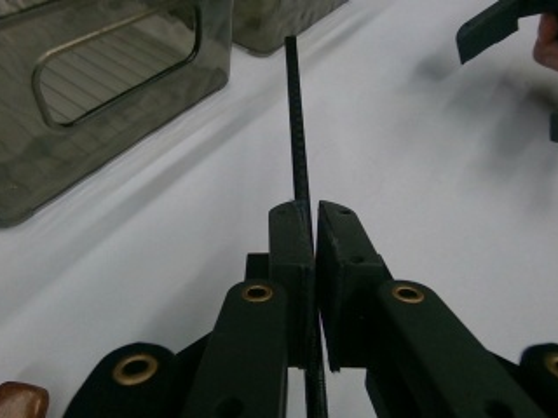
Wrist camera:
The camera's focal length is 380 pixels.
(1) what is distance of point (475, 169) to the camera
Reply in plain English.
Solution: Seen from the camera, point (475, 169) lies at a depth of 219 mm.
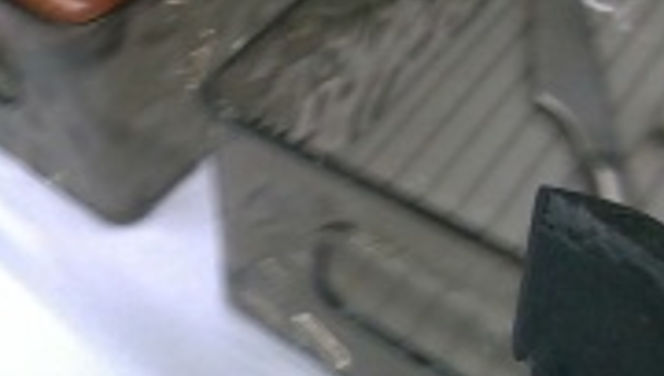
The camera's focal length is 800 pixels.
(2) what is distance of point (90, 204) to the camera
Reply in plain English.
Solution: Seen from the camera, point (90, 204) lies at a depth of 230 mm.
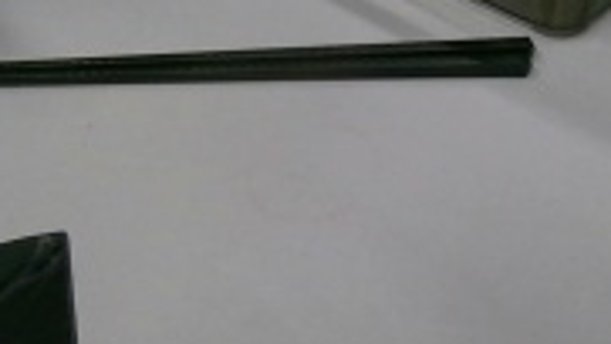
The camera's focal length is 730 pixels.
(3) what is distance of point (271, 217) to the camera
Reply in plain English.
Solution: Seen from the camera, point (271, 217) lies at a depth of 205 mm.
